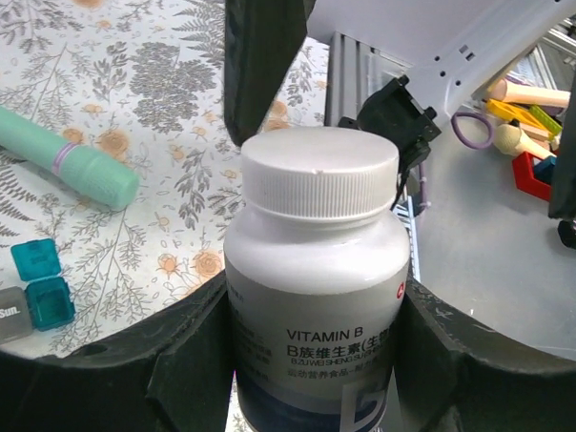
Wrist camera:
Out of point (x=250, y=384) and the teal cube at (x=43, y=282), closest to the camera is point (x=250, y=384).
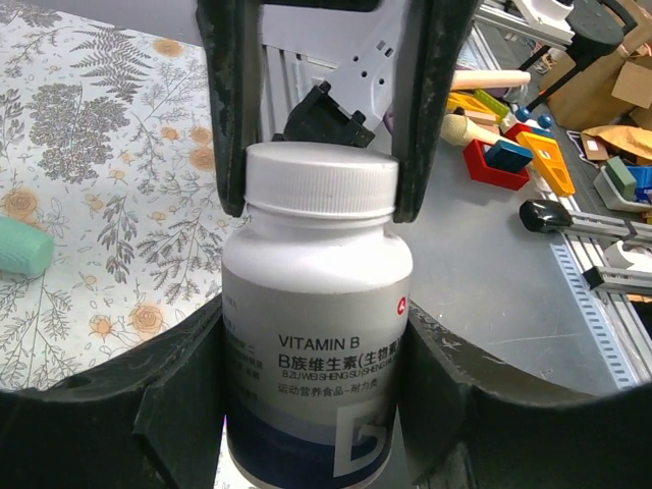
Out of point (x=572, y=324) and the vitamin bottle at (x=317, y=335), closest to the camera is the vitamin bottle at (x=317, y=335).
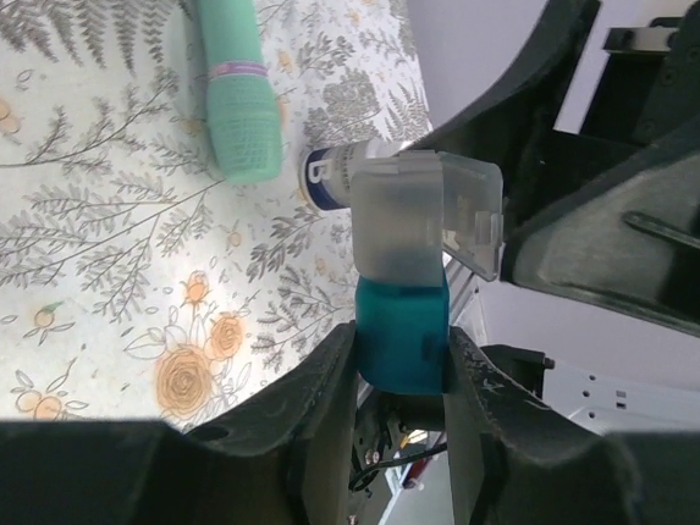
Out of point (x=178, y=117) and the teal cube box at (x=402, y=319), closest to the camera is the teal cube box at (x=402, y=319).
